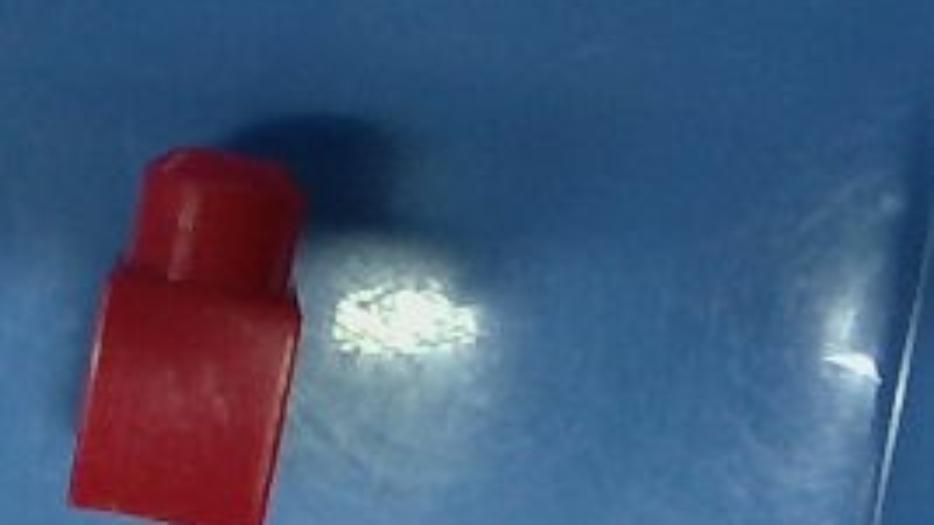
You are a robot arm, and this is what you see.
How long is the red block in millimetres?
=> 58 mm
Quick one: depth of the red block in millimetres?
=> 250 mm
I'm about to grab the red block. How wide is it in millimetres?
=> 30 mm
